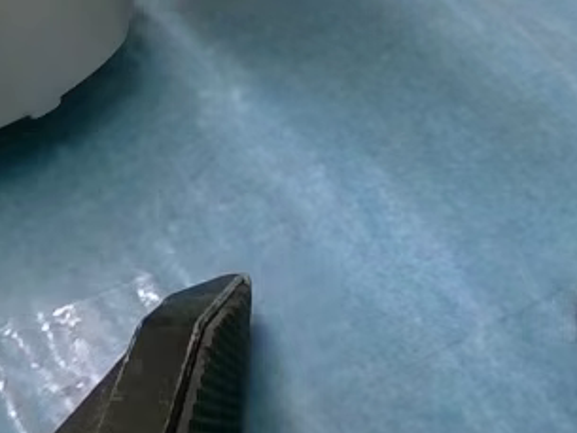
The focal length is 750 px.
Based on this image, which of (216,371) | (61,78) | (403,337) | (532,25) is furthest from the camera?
(532,25)

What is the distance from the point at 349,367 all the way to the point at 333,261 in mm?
20

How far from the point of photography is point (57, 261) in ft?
0.405

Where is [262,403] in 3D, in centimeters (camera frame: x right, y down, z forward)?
(-0.3, 2.6, 10.3)

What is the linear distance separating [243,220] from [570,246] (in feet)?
0.178

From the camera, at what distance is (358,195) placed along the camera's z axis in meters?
0.130

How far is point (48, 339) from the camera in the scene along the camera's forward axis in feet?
0.369

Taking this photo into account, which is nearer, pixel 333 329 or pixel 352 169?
pixel 333 329

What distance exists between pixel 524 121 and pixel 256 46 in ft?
0.199

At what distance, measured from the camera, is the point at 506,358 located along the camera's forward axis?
105 millimetres

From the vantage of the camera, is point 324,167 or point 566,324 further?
point 324,167

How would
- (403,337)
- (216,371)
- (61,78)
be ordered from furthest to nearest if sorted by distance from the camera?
(61,78)
(403,337)
(216,371)

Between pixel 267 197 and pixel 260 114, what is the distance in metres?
0.024

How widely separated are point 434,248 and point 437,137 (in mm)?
29

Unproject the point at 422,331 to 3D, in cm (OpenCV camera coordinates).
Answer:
(2.0, 1.7, 10.9)

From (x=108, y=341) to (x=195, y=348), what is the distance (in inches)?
1.32

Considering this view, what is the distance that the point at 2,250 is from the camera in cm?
12.6

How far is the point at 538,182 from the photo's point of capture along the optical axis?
13.0 cm

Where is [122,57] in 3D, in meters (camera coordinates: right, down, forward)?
(-0.036, -0.035, 0.166)

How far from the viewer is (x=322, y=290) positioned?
0.380ft

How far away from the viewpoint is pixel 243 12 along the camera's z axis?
0.177m

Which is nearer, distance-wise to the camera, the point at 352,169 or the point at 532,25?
the point at 352,169

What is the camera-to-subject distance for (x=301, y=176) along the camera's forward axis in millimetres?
134
